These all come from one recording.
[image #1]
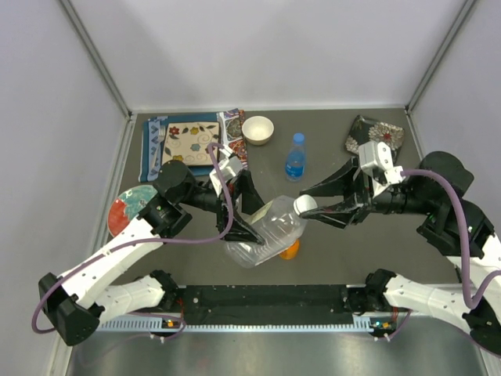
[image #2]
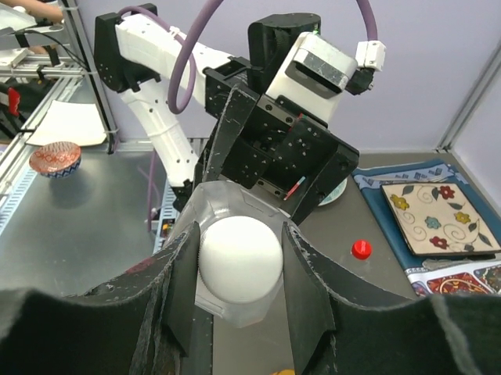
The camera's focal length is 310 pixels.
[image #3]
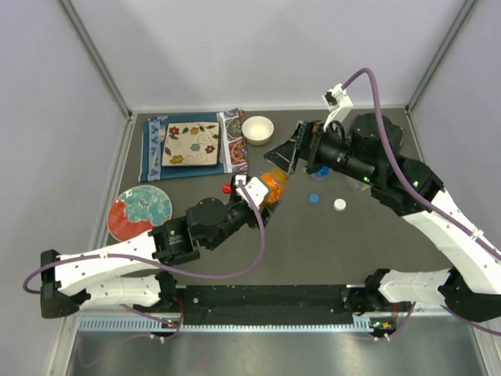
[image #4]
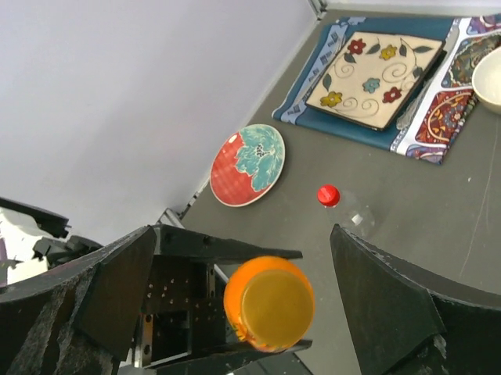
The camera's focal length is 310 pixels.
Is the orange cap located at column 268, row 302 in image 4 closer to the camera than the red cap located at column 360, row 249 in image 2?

yes

